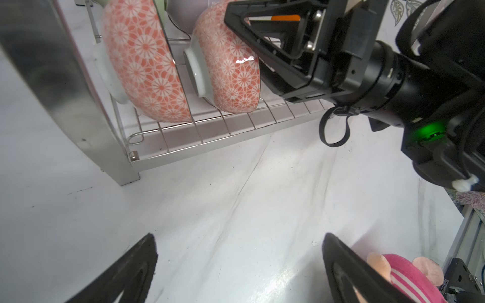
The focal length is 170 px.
[request] In the direction the gripper is pointing, how far off is the patterned bowl at (134, 37)? Reply in plain English.
[reply] It's 7.3 cm.
[request] how far to strafe and how far to raise or lower to aim at the patterned bowl at (134, 37)
Reply in plain English.
[reply] The move is 7.0 cm to the left and 9.8 cm up.
